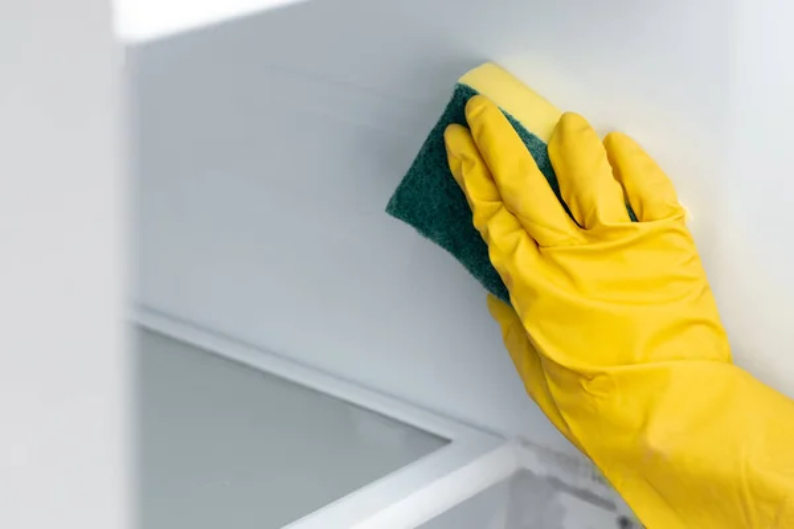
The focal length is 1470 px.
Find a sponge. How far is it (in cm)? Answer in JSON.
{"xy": [440, 185], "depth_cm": 65.9}
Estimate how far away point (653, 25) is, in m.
0.626
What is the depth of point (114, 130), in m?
0.381
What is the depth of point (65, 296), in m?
0.384
